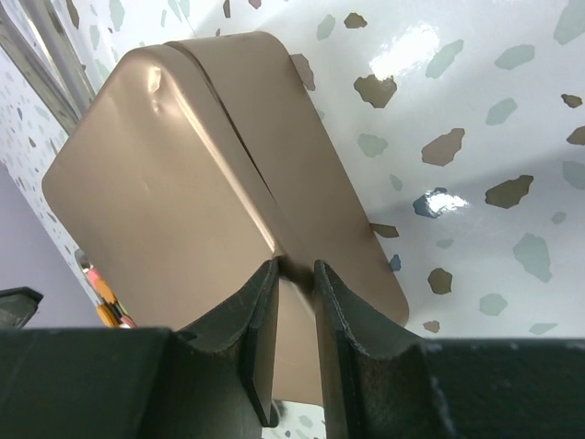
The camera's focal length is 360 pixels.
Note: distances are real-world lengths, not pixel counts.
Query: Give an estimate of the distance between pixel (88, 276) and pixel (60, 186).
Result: They're about 38.7cm apart.
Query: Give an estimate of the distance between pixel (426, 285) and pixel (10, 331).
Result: They're about 17.8cm apart.
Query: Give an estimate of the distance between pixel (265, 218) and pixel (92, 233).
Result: They're about 15.0cm apart.
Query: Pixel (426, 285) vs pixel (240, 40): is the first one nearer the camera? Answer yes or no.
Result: No
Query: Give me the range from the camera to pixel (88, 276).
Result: Close to 55.5cm.
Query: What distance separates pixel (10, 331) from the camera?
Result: 3.5cm.
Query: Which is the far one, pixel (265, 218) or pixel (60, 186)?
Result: Pixel (60, 186), I'd say.
